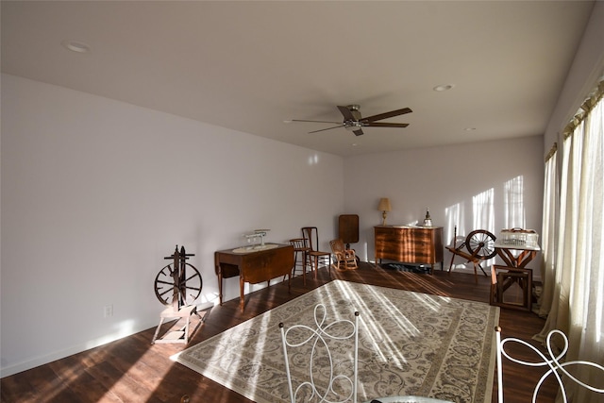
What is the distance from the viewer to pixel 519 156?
5387 millimetres

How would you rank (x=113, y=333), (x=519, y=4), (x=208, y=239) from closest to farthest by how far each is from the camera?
(x=519, y=4) → (x=113, y=333) → (x=208, y=239)

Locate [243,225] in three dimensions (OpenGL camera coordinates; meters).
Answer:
(-0.90, -0.36, -4.67)

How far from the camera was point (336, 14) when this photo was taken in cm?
181

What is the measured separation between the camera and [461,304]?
3.93 metres

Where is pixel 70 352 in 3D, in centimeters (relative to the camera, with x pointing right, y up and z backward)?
(-214, -139, -283)

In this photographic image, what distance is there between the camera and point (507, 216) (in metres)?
5.50

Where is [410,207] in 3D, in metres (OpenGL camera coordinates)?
(2.29, -0.12, -6.48)

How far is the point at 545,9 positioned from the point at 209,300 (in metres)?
4.30

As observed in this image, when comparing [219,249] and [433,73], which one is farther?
[219,249]

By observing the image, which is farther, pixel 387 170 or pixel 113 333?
pixel 387 170

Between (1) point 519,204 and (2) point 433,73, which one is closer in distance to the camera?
(2) point 433,73

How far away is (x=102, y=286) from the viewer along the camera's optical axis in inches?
121

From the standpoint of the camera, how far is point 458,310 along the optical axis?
12.2 feet

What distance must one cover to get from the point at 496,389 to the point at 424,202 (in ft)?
14.6

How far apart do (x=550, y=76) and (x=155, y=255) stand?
435cm

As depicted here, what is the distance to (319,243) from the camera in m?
6.48

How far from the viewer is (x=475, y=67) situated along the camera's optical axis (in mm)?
2523

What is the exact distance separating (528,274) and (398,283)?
1.82 metres

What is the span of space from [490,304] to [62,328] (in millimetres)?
4711

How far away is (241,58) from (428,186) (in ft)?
16.5

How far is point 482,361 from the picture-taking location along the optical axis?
8.41 ft

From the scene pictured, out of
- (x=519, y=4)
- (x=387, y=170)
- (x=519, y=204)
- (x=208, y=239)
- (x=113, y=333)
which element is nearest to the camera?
(x=519, y=4)
